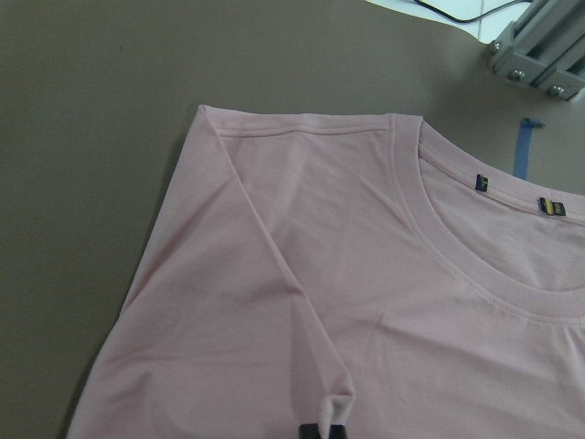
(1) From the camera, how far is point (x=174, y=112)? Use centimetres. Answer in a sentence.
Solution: Point (x=174, y=112) sits about 25.9 centimeters away.
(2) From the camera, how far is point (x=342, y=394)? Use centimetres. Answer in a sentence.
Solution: Point (x=342, y=394) sits about 20.2 centimeters away.
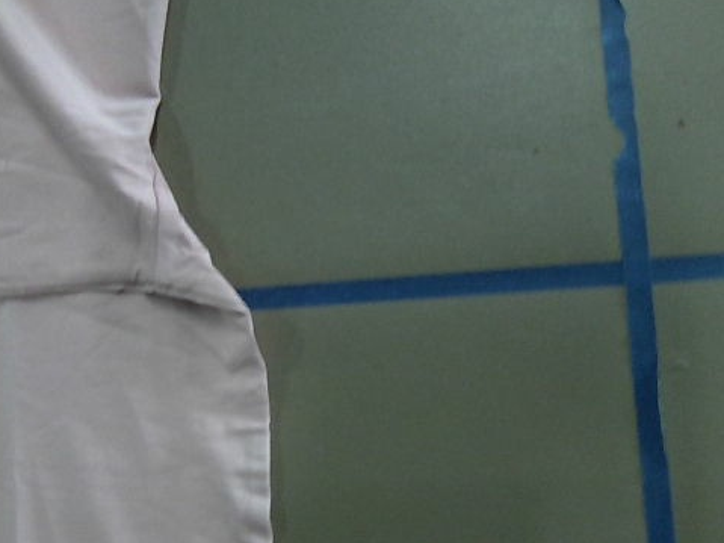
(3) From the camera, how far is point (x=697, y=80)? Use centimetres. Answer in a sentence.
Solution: Point (x=697, y=80) sits about 28.4 centimeters away.
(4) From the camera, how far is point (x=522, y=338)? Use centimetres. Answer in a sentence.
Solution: Point (x=522, y=338) sits about 27.9 centimeters away.
